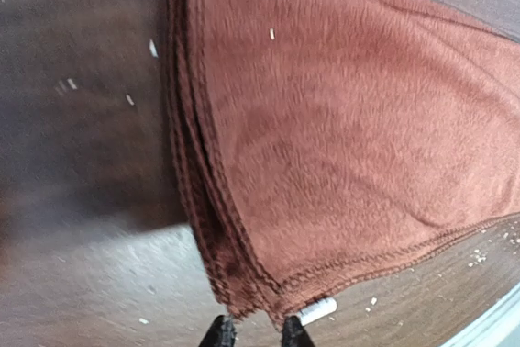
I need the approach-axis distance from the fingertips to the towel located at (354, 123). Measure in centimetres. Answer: 7.2 cm.
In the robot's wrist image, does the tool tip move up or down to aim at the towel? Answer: Up.
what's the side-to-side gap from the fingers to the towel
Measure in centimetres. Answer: 4.5 cm right.
